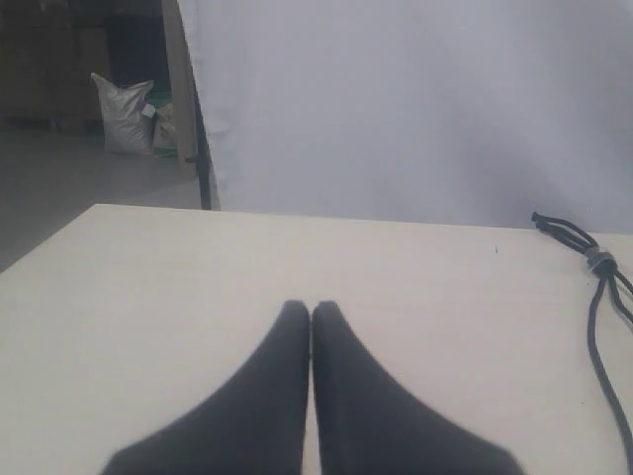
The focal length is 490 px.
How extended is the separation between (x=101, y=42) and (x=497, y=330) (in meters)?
2.963

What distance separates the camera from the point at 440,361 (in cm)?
42.1

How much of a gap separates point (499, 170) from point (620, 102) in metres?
0.188

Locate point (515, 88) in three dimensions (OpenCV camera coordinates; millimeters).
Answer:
(300, -190, 733)

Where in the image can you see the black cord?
(592, 317)

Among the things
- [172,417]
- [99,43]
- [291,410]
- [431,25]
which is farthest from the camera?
[99,43]

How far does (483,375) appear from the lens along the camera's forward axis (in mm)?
407

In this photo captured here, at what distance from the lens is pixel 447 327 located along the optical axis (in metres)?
0.471

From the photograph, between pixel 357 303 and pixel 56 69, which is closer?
pixel 357 303

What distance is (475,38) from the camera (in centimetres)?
71.5

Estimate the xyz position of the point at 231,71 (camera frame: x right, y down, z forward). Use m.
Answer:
(-0.133, -0.231, 0.784)

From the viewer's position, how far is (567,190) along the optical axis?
0.779 m

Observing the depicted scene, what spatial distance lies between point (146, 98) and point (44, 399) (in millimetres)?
2637

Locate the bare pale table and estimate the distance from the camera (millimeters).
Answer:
(148, 297), 500 millimeters

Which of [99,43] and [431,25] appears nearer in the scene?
[431,25]

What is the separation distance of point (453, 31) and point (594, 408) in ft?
1.760

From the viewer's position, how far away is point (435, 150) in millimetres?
786

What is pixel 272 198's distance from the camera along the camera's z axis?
85.9cm

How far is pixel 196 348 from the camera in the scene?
429 mm
